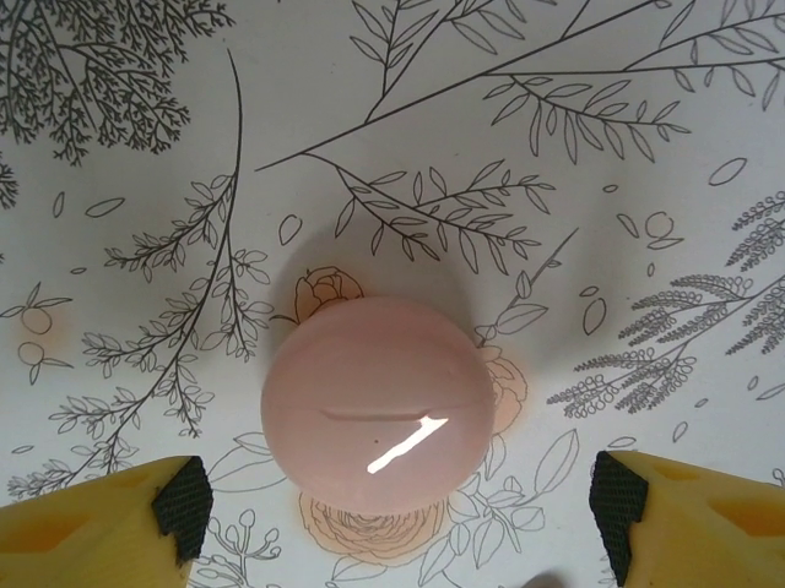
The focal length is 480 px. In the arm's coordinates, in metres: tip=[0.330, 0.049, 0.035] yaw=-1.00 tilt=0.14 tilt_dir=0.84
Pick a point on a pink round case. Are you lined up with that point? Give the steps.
Pink round case: pixel (377, 397)
Going straight down, the gripper lands at: (402, 462)
Error right in the picture ≈ -0.005 m
Error up in the picture ≈ 0.015 m
Picture right, in the arm's axes = (cos(yaw), sin(yaw)) = (cos(-1.00), sin(-1.00)) = (0.540, -0.841)
Picture up, in the arm's axes = (-sin(yaw), cos(yaw)) = (0.841, 0.540)
Move = error right * picture right + error up * picture up = -0.005 * (0.540, -0.841) + 0.015 * (0.841, 0.540) = (0.010, 0.012) m
New position = tip + move = (0.330, 0.049) + (0.010, 0.012) = (0.340, 0.061) m
Length of the move = sqrt(0.010^2 + 0.012^2) = 0.016 m
Lined up (within 0.02 m)? 0.016 < 0.02, so yes
